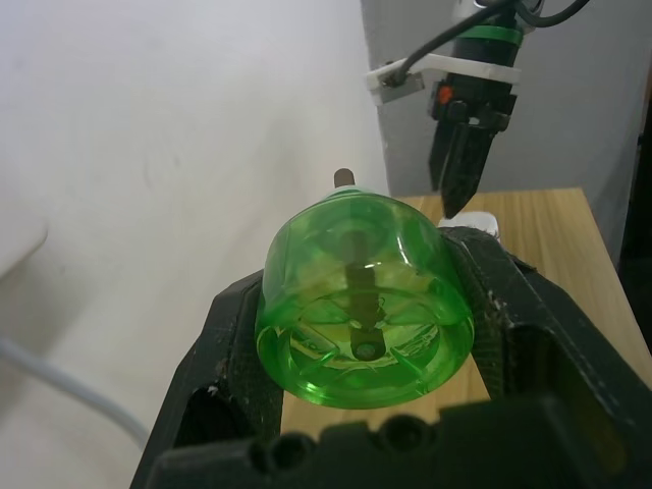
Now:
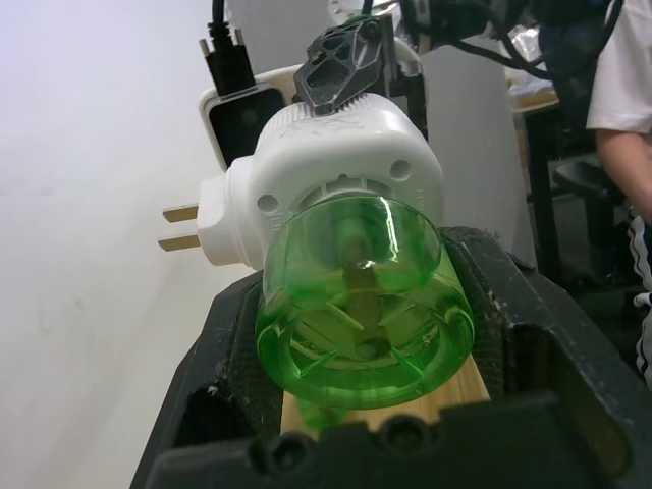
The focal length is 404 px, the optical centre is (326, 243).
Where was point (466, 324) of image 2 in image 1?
on the gripper
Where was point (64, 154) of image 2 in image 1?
[196, 39]
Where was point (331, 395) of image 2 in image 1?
moved
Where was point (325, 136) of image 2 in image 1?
moved
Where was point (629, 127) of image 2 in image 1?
out of view
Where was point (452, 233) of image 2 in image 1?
on the gripper
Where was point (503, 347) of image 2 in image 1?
on the gripper
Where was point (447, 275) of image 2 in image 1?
on the gripper
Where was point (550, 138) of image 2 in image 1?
out of view
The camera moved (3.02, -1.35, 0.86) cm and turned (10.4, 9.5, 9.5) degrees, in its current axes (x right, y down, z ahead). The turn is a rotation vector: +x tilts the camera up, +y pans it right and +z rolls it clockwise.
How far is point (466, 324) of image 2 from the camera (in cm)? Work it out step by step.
In image 1: it moves with the camera, so can't triangulate
Estimated depth: about 7.5 cm
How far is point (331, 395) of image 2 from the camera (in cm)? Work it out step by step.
In image 1: it moved, so can't triangulate
Estimated depth: about 8.3 cm
